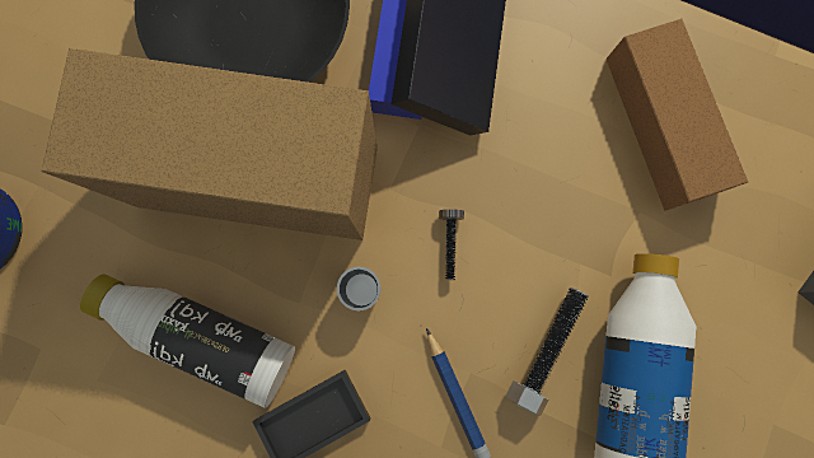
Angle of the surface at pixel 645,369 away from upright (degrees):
67
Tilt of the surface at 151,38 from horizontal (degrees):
56
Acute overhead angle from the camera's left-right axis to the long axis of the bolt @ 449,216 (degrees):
89
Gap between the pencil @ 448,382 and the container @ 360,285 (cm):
4
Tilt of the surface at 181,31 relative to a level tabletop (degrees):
35
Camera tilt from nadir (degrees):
7
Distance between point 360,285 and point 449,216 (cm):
8
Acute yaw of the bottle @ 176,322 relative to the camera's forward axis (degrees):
70
